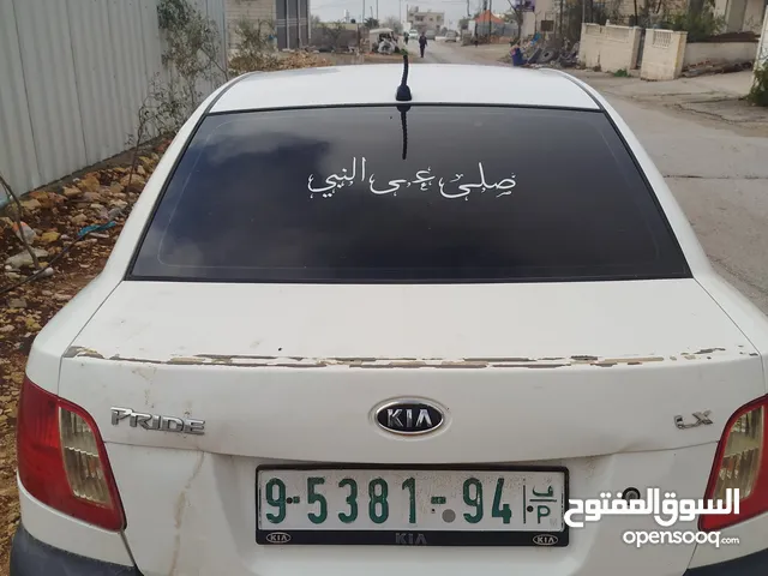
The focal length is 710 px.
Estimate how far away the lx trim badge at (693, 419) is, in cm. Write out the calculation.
Endpoints: (674, 423), (710, 417)
True size ≈ 6.2 cm
Apparent size = √((710 − 674)² + (423 − 417)²) = 36 px
Distance from the camera = focal length × true size / apparent size = 710 × 6.2 / 36 = 122.3 cm
